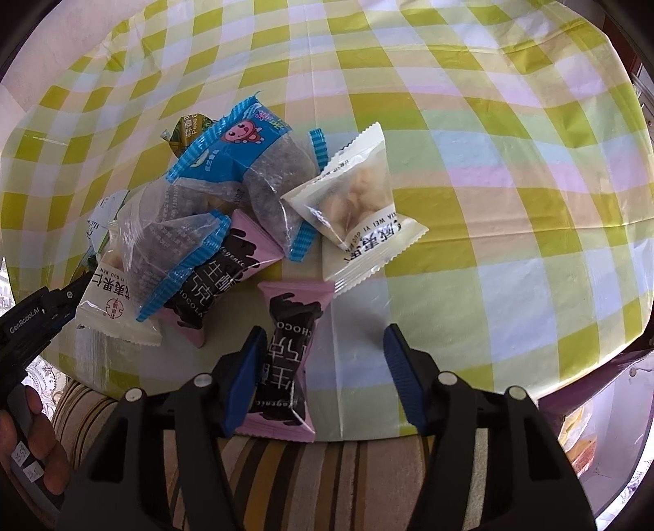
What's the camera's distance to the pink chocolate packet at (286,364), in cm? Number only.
9.9
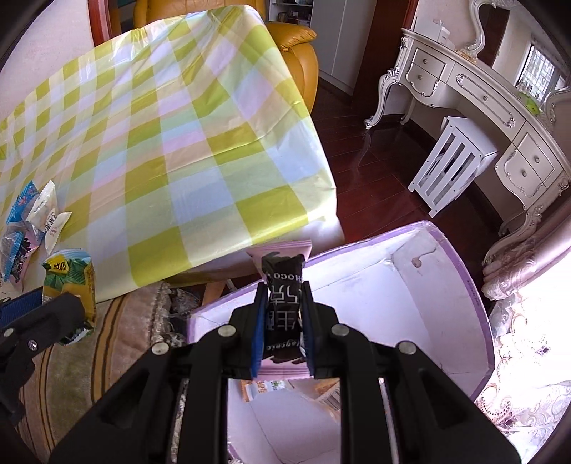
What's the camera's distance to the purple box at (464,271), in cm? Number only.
20.7
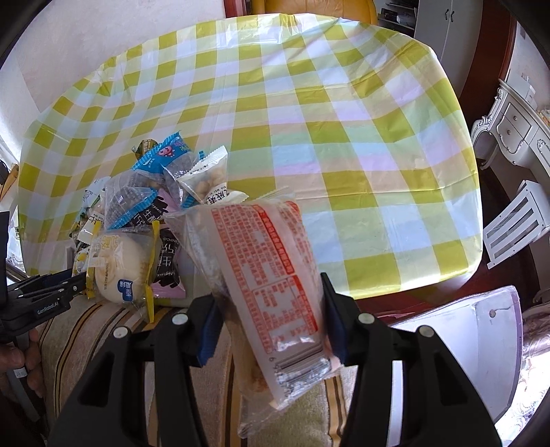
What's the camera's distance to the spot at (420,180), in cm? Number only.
23.2
